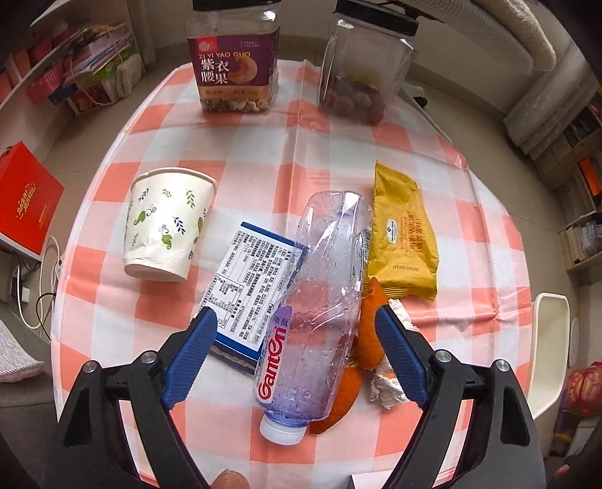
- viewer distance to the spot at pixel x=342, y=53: 17.9 centimeters
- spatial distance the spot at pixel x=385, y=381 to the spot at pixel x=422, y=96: 99.5 centimeters
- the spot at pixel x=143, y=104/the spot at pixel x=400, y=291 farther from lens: the spot at pixel x=143, y=104
